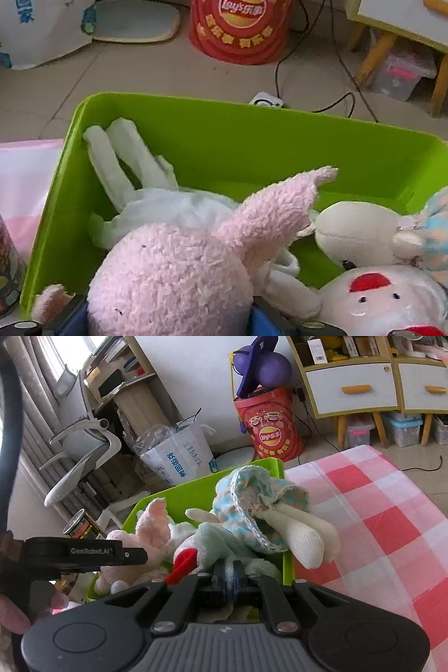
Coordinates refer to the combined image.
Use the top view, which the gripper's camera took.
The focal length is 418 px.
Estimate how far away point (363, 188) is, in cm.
28.0
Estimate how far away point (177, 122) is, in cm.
25.0
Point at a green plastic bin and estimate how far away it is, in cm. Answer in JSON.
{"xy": [229, 147], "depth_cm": 25.9}
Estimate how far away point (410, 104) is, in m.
0.896
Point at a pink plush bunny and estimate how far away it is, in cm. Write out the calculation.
Position in the image: (174, 281)
Edges: (112, 249), (247, 316)
Size in the image = √((247 - 112)² + (316 - 249)²) = 151 px
Actual size ≈ 5.0 cm
Distance from the camera = focal length × actual size / size in the image = 418 × 5.0 / 151 = 13.8 cm
